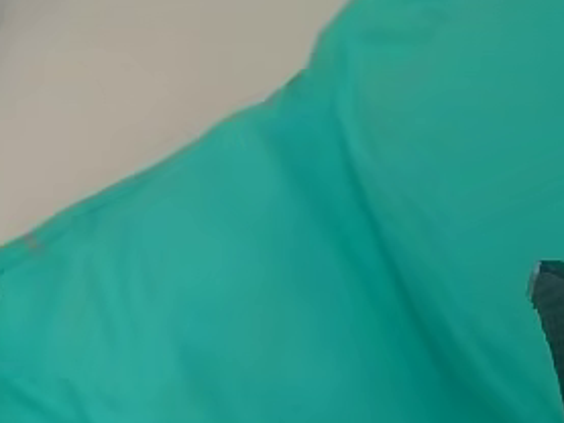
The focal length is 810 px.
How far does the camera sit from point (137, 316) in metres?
0.249

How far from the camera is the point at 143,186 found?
300 millimetres

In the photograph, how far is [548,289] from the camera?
106 mm

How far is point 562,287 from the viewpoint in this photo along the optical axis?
0.334 ft

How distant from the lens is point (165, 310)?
0.810 ft
